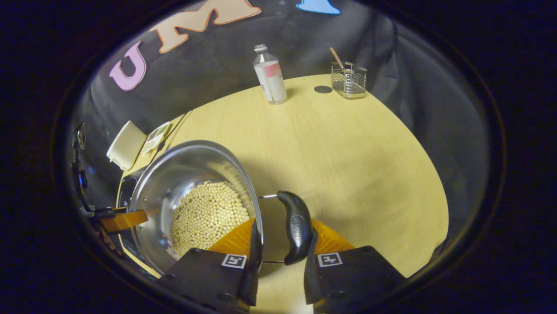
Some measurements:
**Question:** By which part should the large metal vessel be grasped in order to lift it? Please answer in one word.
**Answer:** Handle

**Question:** Give me the range from the camera to the pot at (x=182, y=170). Use a full sentence.
**Answer:** The distance from the camera to the pot at (x=182, y=170) is 20 cm.

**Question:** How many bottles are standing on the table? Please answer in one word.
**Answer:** One

**Question:** Checking: how far is the point at (x=324, y=153) from my camera right now? Use a full sentence.
**Answer:** The point at (x=324, y=153) sits 22 cm from the camera.

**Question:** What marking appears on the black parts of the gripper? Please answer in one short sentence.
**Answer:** Each black part bears a square black-and-white fiducial marker.

